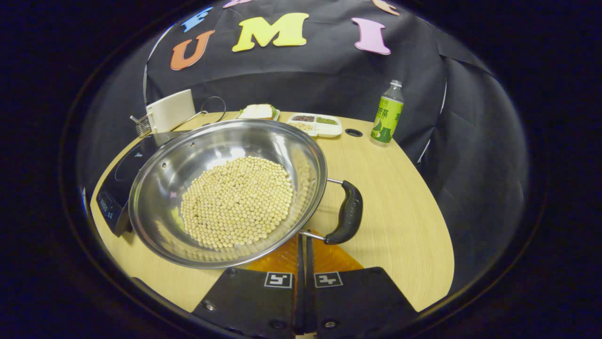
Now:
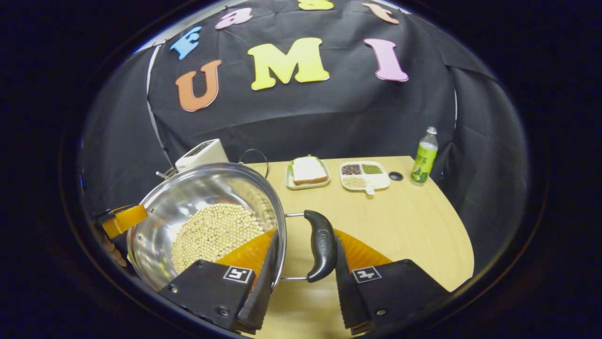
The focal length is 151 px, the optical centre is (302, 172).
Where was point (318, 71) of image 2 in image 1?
[296, 38]
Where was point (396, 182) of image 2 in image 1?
[351, 137]
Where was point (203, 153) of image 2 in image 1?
[169, 98]
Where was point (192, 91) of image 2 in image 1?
[183, 54]
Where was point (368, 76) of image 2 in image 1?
[347, 46]
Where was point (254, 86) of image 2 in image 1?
[234, 49]
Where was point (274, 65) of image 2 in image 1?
[258, 32]
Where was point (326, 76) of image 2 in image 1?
[303, 42]
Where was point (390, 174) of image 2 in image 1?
[348, 130]
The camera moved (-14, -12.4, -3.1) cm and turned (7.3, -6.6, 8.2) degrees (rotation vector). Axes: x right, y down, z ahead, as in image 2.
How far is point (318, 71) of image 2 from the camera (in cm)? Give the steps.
In image 1: (296, 38)
Lens distortion: too large to triangulate
Depth by eye ~ 52.6 cm
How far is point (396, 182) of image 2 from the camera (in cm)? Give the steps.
In image 1: (351, 137)
Lens distortion: too large to triangulate
Depth by eye ~ 43.2 cm
